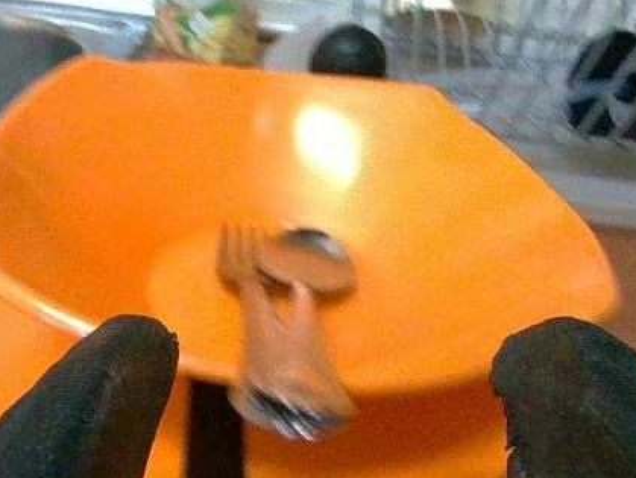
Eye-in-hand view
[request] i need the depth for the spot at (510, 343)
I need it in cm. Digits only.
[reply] 10.0
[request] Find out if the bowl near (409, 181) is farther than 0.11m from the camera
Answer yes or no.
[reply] yes
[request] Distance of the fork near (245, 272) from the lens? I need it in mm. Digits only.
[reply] 234
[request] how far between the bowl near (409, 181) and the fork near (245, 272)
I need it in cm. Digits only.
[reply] 8.0
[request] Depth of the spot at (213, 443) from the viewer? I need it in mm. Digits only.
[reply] 176
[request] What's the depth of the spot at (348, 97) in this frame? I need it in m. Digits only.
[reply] 0.281
